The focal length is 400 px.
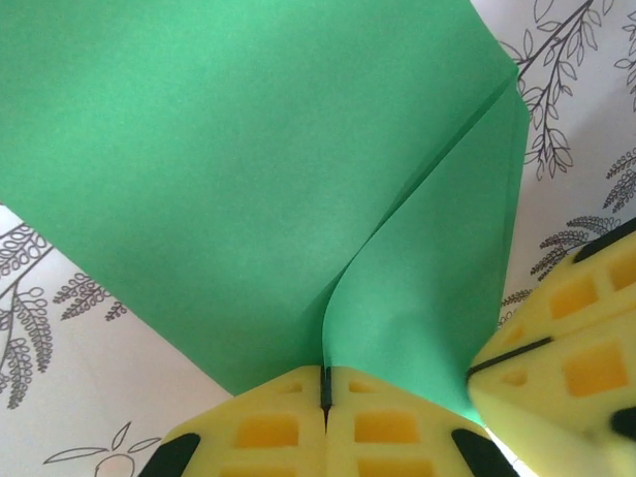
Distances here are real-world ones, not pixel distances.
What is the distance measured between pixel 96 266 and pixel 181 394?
0.108 ft

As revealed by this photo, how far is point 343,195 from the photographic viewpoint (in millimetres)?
87

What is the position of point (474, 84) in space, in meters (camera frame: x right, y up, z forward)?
(0.035, 0.035, 0.090)

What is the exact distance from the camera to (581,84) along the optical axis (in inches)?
3.82

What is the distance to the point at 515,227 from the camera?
10.0 cm

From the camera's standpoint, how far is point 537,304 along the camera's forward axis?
0.294 ft

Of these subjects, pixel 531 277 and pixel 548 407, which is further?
pixel 531 277

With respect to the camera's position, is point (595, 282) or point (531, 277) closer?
point (595, 282)

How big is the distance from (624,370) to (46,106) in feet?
0.348

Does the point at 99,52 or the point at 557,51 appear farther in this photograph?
the point at 557,51

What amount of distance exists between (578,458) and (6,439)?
0.105 metres

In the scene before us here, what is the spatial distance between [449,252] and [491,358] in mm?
25

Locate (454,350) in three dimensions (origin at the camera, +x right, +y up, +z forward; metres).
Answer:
(0.034, -0.028, 0.100)

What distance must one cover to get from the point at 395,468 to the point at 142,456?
0.198 ft

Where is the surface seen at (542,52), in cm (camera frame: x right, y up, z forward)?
(5.2, 4.3, 9.3)

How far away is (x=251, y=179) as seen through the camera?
3.22 inches

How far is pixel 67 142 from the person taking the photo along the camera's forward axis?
73 millimetres

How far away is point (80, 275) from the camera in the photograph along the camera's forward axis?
0.078m

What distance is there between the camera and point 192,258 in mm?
82

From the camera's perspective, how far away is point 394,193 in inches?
3.55

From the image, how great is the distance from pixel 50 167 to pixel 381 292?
0.072 metres
